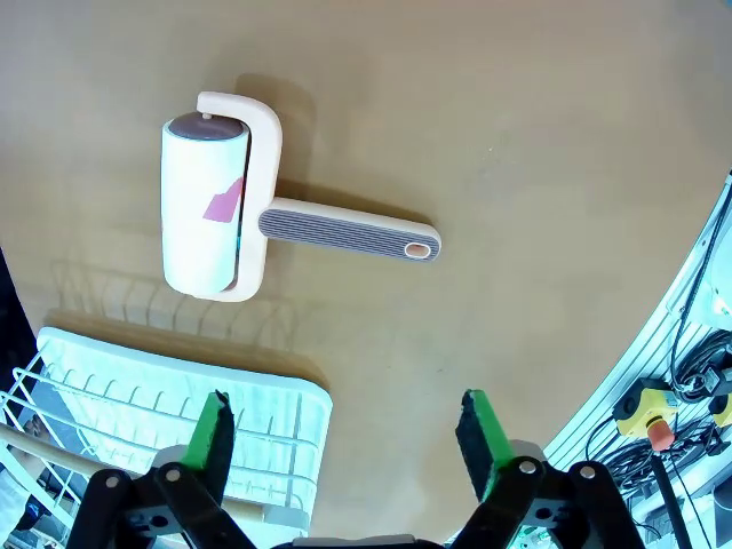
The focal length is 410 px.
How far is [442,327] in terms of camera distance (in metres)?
0.325

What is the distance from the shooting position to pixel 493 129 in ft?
0.729

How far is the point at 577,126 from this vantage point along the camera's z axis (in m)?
0.215

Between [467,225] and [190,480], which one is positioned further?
[467,225]

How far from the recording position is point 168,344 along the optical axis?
0.354m

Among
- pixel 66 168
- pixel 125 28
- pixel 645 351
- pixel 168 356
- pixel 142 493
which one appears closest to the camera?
pixel 142 493

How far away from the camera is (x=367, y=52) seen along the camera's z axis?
0.649ft

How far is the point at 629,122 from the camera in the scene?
0.209 metres

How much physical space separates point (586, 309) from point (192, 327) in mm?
335

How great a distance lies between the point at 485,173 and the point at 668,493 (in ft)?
1.912

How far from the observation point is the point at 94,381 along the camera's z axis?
1.170 feet

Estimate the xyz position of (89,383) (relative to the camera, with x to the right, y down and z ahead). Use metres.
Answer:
(-0.293, 0.107, 0.360)

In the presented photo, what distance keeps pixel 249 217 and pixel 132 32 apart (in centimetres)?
14.0

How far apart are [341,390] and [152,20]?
0.341 metres

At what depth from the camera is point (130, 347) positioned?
35.9cm

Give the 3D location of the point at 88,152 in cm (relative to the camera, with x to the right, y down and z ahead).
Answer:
(-19.3, -9.1, 23.2)

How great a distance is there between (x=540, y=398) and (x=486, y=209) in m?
0.236

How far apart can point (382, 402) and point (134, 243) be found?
0.882 feet

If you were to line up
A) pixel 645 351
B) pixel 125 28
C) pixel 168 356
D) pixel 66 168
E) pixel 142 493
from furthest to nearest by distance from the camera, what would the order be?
pixel 645 351 → pixel 168 356 → pixel 66 168 → pixel 125 28 → pixel 142 493

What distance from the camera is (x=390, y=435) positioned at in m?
0.438

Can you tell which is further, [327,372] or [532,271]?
[327,372]

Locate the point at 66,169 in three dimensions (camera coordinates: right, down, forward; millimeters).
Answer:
(-220, -83, 239)

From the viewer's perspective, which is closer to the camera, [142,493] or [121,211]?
[142,493]
